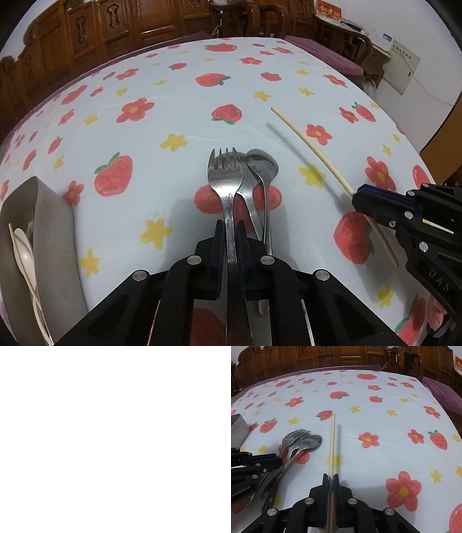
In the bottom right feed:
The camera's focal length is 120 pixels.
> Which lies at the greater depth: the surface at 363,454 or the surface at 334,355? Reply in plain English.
Comparing the surface at 334,355 and the surface at 363,454, the more distant object is the surface at 334,355.
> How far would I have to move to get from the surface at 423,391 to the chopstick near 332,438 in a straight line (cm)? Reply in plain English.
The distance separating the surface at 423,391 and the chopstick near 332,438 is roughly 39.8 centimeters.
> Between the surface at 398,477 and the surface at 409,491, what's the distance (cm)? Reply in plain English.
A straight line from the surface at 398,477 to the surface at 409,491 would be 2.6 centimeters long.
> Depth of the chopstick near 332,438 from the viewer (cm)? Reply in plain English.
The range from the camera to the chopstick near 332,438 is 17.6 centimeters.
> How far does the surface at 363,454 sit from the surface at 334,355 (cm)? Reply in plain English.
In the real scene, the surface at 334,355 and the surface at 363,454 are separated by 115.1 centimeters, point to point.
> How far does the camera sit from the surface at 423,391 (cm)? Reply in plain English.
In this image, the depth of the surface at 423,391 is roughly 34.7 centimeters.
